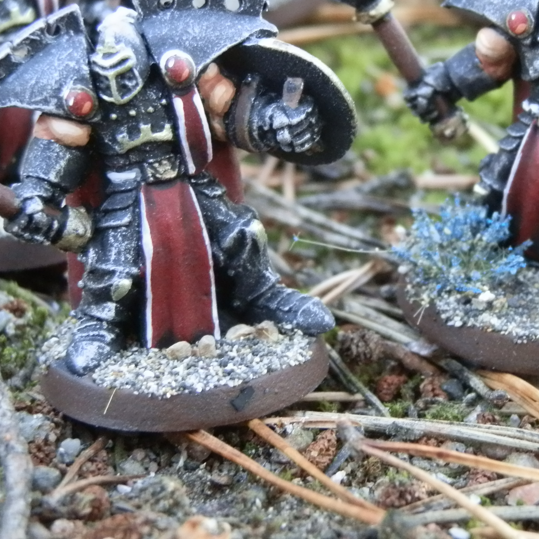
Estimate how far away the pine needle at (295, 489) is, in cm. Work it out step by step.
Opposite edges: (187, 436), (380, 522)
Real size ≈ 1.7 cm
Size in the image = √((380 - 187)² + (522 - 436)²) = 211 px
Focal length ≈ 1600 px
Depth = focal length · real size / size in the image = 1600 · 1.7 / 211 = 12.9 cm
